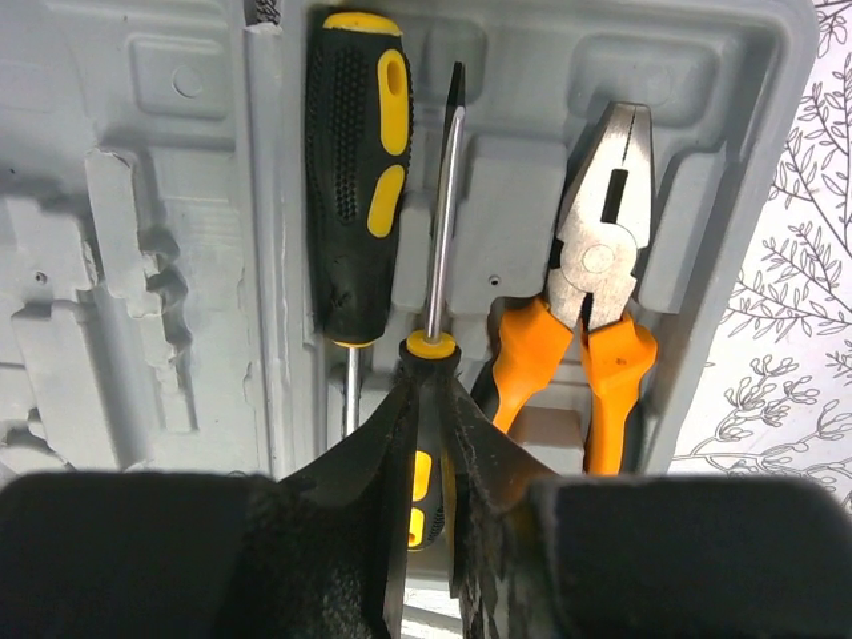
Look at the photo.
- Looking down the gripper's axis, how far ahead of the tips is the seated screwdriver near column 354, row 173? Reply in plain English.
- The approach depth from the fingertips to the seated screwdriver near column 354, row 173 is about 2.8 cm.
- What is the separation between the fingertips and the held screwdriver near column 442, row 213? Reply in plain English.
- Right now, the held screwdriver near column 442, row 213 is 5.0 cm from the gripper tips.
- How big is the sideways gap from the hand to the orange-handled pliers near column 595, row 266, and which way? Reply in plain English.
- With respect to the gripper tips, the lateral displacement of the orange-handled pliers near column 595, row 266 is 4.6 cm right.
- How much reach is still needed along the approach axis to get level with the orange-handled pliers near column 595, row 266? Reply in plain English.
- Along the gripper's pointing direction, the orange-handled pliers near column 595, row 266 lies ahead of the fingertips by 2.2 cm.
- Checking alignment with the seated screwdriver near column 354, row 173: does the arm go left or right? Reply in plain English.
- In this image, the seated screwdriver near column 354, row 173 sits on the gripper's left.
